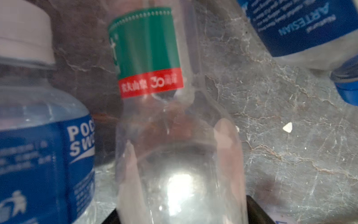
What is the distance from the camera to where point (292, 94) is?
0.120 metres

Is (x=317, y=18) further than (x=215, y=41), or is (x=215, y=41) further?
(x=215, y=41)

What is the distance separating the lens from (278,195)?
132 millimetres

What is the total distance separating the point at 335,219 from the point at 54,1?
0.965ft

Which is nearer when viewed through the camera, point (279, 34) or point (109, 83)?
point (279, 34)

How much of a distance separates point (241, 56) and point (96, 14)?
100 mm

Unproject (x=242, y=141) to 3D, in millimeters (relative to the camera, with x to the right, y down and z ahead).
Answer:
(53, 23, 121)

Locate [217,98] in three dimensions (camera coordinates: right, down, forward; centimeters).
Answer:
(2.9, -0.9, 11.4)

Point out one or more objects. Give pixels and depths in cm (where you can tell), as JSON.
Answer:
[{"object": "blue-label bottle", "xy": [27, 162]}, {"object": "clear bottle", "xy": [178, 171]}, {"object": "blue-cap bottle", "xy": [311, 20], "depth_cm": 6.6}]

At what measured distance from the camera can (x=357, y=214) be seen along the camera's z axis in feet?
0.483

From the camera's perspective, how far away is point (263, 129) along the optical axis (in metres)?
0.122

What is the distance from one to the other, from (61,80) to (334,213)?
267 millimetres

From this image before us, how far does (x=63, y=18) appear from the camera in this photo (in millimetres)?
98

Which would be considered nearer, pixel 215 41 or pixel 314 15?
pixel 314 15

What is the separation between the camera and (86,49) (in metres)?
0.101

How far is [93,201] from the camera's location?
4.48 inches

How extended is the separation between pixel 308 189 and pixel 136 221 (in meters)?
0.163

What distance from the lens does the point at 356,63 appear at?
0.081 metres
